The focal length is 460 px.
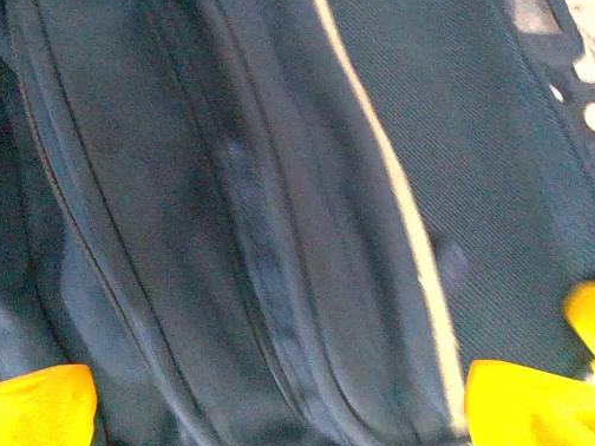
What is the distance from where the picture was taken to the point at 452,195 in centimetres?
17.5

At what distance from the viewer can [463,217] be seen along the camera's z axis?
0.574ft

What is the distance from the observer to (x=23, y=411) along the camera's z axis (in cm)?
6.9

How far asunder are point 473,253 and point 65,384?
0.142m

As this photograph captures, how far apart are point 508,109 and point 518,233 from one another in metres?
0.051

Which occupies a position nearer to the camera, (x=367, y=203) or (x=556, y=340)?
(x=367, y=203)

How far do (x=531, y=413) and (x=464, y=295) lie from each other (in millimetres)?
98

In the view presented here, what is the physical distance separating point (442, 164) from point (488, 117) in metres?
0.033

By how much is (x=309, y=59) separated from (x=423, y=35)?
7.3cm

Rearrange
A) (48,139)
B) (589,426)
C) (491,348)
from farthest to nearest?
1. (491,348)
2. (48,139)
3. (589,426)

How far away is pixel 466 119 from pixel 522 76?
34mm

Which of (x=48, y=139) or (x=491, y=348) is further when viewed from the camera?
(x=491, y=348)

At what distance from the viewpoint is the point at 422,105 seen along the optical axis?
17.8cm

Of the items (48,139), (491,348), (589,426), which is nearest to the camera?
(589,426)

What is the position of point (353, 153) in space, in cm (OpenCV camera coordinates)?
(1.6, -2.0, 13.6)

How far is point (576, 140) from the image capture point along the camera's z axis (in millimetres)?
194

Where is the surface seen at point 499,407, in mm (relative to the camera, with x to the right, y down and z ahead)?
(35, 32, 83)

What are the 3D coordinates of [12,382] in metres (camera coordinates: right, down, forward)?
(-0.051, 0.029, 0.080)

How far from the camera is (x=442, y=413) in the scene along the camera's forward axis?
13.7 cm

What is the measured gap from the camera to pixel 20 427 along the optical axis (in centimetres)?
6.7

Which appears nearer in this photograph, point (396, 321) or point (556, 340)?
point (396, 321)

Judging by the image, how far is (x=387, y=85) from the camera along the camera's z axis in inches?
6.83

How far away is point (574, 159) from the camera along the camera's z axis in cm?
19.3
